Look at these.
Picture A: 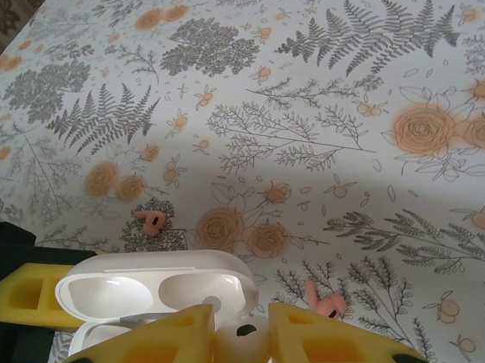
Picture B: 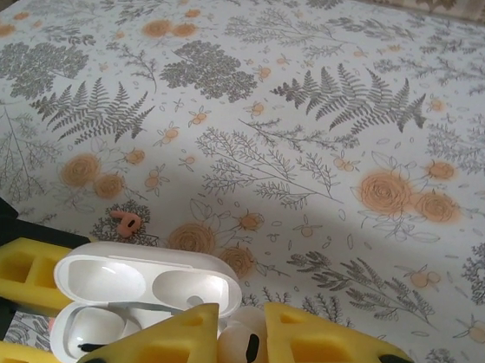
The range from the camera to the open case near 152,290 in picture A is 9.7 centimeters.
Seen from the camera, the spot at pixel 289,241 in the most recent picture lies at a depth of 27.7 centimeters.
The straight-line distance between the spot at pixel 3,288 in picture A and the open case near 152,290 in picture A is 5.7 centimeters.
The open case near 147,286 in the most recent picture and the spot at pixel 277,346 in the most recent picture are 5.5 centimeters apart.
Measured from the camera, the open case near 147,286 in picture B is 10.7 centimeters away.
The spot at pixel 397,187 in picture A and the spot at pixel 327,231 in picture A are 5.9 centimeters apart.
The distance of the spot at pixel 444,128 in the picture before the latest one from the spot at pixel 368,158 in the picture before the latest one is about 5.8 centimeters.
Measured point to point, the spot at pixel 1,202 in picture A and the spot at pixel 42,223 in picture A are 8.0 centimeters apart.
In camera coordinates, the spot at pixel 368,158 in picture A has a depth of 25.8 centimeters.
